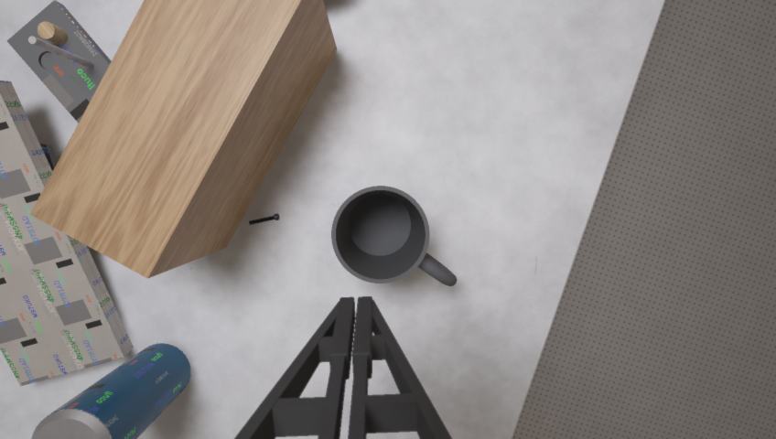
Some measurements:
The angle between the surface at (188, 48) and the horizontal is 0°.
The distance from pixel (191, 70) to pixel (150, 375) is 24.7 centimeters.
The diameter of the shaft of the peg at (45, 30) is 1.4 centimeters.
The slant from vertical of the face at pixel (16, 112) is 0°.
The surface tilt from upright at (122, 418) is 0°.
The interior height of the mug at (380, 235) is 8.8 centimeters.
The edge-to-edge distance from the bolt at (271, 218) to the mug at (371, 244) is 6.1 centimeters.
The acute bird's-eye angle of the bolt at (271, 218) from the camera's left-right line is 12°.
